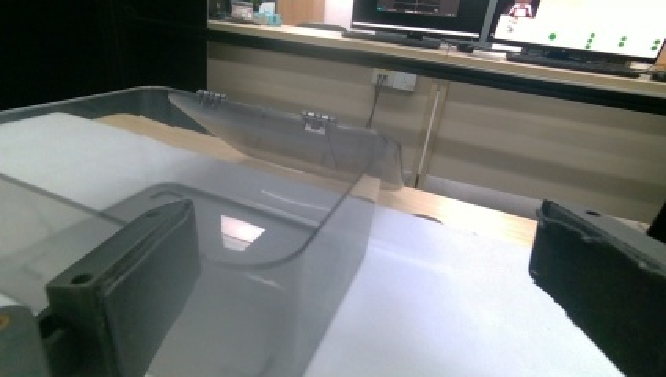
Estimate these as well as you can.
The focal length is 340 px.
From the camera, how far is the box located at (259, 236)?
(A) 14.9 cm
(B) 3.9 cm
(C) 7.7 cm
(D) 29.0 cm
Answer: (D) 29.0 cm
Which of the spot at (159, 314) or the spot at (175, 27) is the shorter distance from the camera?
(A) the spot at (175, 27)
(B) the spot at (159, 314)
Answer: (B) the spot at (159, 314)
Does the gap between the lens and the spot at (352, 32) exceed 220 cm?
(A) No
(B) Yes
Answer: (A) No
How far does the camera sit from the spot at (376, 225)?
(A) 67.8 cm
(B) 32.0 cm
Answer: (B) 32.0 cm
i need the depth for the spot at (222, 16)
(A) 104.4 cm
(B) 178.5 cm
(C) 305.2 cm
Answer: (B) 178.5 cm
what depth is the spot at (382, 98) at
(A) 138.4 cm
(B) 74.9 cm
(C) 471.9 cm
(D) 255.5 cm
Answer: (A) 138.4 cm
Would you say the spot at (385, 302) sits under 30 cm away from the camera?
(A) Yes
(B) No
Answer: (A) Yes
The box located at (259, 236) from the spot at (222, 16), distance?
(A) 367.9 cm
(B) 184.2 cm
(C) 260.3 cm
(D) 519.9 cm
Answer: (B) 184.2 cm
